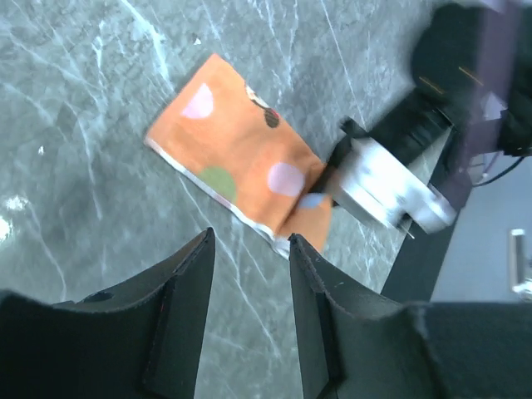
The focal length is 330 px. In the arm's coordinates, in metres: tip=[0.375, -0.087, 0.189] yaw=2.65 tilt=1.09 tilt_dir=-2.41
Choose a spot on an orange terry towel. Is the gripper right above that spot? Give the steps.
Orange terry towel: pixel (217, 133)
Going straight down, the gripper lands at: (154, 236)
Offset right in the image ~ 0.056 m
Offset up in the image ~ 0.105 m
Image right, in the arm's axes = (cos(yaw), sin(yaw)) = (cos(2.65), sin(2.65)) = (-0.882, 0.472)
Image up, in the arm's axes = (-sin(yaw), cos(yaw)) = (-0.472, -0.882)
Move = offset right * image right + offset up * image up = 0.056 * (-0.882, 0.472) + 0.105 * (-0.472, -0.882) = (-0.099, -0.066) m
Goal = tip + move = (0.375, -0.087) + (-0.099, -0.066) = (0.276, -0.153) m
Length of the move = sqrt((-0.099)**2 + (-0.066)**2) = 0.119 m
Lined up (within 0.02 m)? 0.119 >= 0.02, so no
